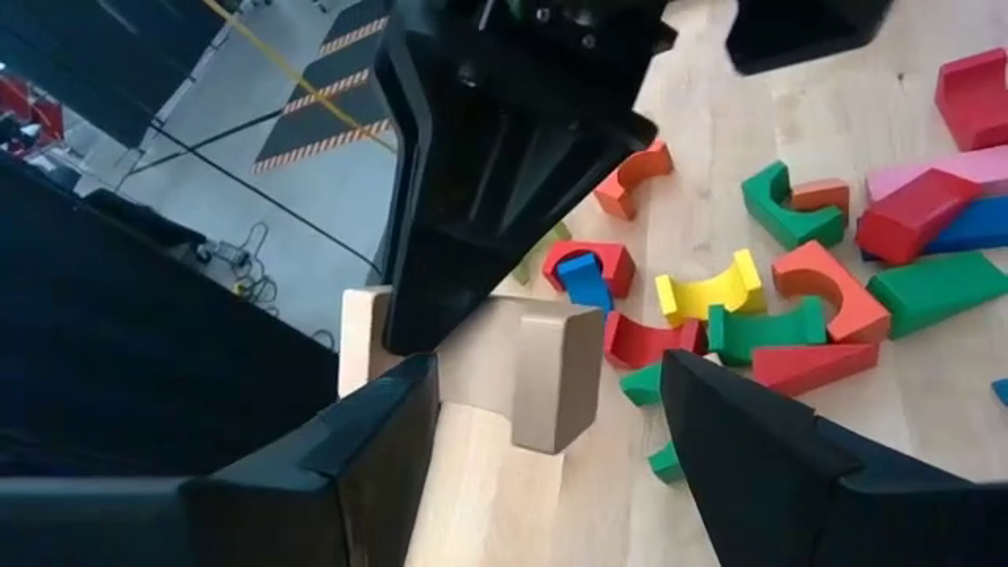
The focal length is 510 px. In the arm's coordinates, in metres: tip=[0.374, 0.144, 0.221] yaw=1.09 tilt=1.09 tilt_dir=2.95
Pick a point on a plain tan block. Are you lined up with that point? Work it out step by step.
Plain tan block: at (550, 378)
Going straight down, the gripper lands at: (566, 388)
Gap right in the picture ≈ -0.002 m
Gap up in the picture ≈ 0.002 m
Picture right, in the arm's axes = (cos(yaw), sin(yaw)) = (cos(1.09), sin(1.09)) = (0.462, 0.887)
Picture up, in the arm's axes = (-sin(yaw), cos(yaw)) = (-0.887, 0.462)
Move = gap right * picture right + gap up * picture up = -0.002 * (0.462, 0.887) + 0.002 * (-0.887, 0.462) = (-0.003, -0.001) m
Goal = tip + move = (0.374, 0.144) + (-0.003, -0.001) = (0.371, 0.143) m
Length of the move = sqrt((-0.003)^2 + (-0.001)^2) = 0.003 m
Lined up (within 0.02 m)? 0.003 < 0.02, so yes
